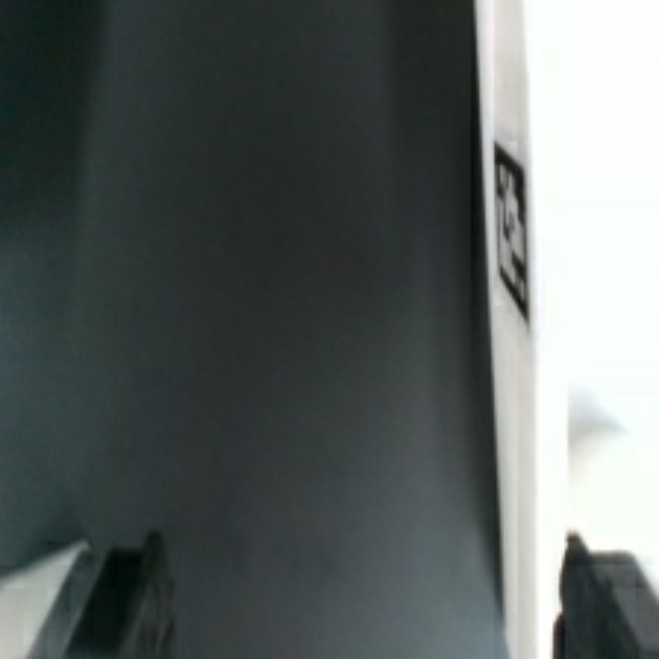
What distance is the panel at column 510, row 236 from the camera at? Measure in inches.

4in.

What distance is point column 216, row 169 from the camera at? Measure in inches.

5in.

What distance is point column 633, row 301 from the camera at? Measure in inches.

5in.

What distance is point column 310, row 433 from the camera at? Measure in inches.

5in.

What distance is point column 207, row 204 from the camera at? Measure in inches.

5in.

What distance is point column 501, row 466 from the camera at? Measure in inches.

5in.

